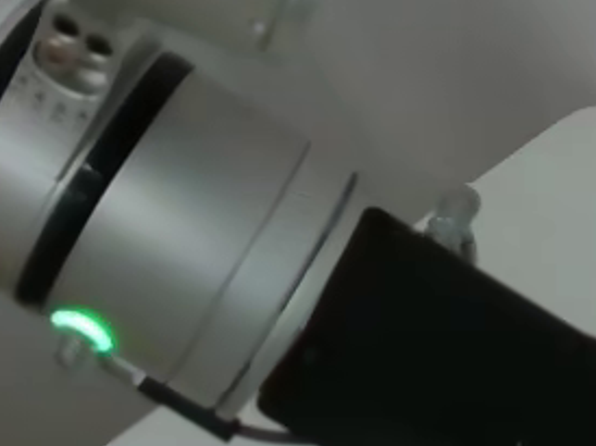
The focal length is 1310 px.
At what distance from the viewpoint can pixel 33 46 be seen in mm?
274

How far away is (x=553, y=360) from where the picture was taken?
28.4cm

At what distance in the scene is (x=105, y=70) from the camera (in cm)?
27.7

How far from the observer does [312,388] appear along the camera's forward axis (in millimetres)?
280

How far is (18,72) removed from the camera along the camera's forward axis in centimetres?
27.4

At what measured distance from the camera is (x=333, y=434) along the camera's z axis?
28.5 centimetres
